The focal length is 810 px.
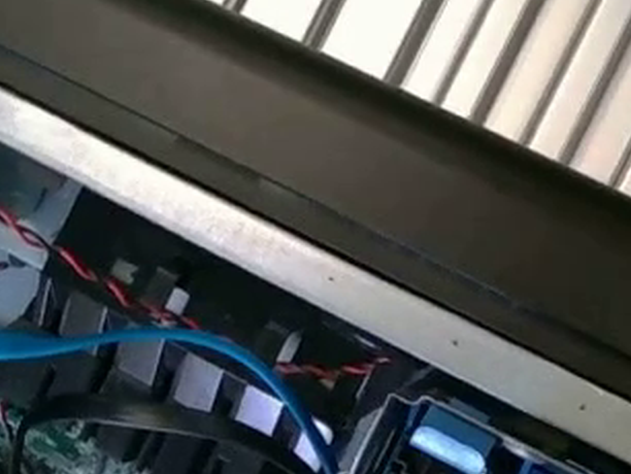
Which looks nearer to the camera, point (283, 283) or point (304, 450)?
point (283, 283)

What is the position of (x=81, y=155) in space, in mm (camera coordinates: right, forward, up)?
(-49, 182, 17)

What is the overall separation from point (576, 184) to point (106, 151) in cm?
9.9

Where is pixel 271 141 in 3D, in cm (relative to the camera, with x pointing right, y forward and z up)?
(-0.9, 17.1, 1.9)

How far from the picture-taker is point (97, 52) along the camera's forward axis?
7.20 inches

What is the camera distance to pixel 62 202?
256mm

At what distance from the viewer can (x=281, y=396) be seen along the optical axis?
218mm

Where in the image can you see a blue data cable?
[27,353]

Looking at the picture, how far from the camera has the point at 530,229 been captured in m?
0.16

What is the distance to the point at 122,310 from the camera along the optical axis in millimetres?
244

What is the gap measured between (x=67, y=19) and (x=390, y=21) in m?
0.19

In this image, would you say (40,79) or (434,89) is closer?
(40,79)

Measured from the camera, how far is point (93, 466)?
33.3cm

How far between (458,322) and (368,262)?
2.2cm

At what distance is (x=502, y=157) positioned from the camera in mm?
163

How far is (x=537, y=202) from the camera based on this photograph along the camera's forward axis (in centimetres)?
15.7

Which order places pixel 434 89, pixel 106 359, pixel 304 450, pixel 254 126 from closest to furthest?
1. pixel 254 126
2. pixel 304 450
3. pixel 106 359
4. pixel 434 89

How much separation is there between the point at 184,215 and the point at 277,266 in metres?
0.02
